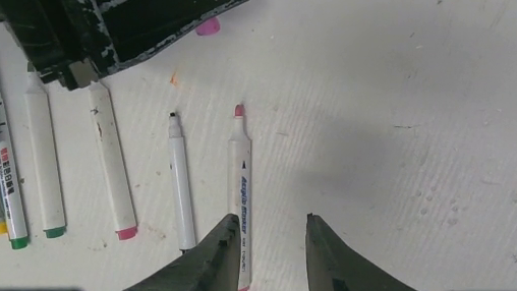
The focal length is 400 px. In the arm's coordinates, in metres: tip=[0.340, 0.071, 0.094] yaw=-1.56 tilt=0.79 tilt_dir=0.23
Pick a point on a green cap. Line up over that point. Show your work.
Green cap: at (55, 233)
Spot straight below the gripper: (304, 191)
Offset right in the image ≈ -0.160 m
Offset up in the image ≈ -0.032 m
Image right, in the arm's axes = (cos(yaw), sin(yaw)) = (cos(-1.56), sin(-1.56)) = (0.011, -1.000)
Image up, in the arm's axes = (-sin(yaw), cos(yaw)) = (1.000, 0.011)
Move = offset right · image right + offset up · image up = -0.160 · (0.011, -1.000) + (-0.032) · (1.000, 0.011) = (-0.034, 0.160) m
Target = tip + move = (0.340, 0.071) + (-0.034, 0.160) = (0.306, 0.231) m
Distance to move = √((-0.034)² + 0.160²) = 0.164 m
Lined up before moving (within 0.02 m)? 0.164 ≥ 0.02, so no
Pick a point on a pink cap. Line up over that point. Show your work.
Pink cap: at (129, 233)
Spot straight below the gripper: (304, 191)
Offset right in the image ≈ -0.107 m
Offset up in the image ≈ -0.029 m
Image right, in the arm's axes = (cos(yaw), sin(yaw)) = (cos(-1.56), sin(-1.56)) = (0.011, -1.000)
Image up, in the arm's axes = (-sin(yaw), cos(yaw)) = (1.000, 0.011)
Move = offset right · image right + offset up · image up = -0.107 · (0.011, -1.000) + (-0.029) · (1.000, 0.011) = (-0.030, 0.107) m
Target = tip + move = (0.340, 0.071) + (-0.030, 0.107) = (0.310, 0.178) m
Distance to move = √((-0.030)² + 0.107²) = 0.111 m
Lined up before moving (within 0.02 m)? 0.111 ≥ 0.02, so no
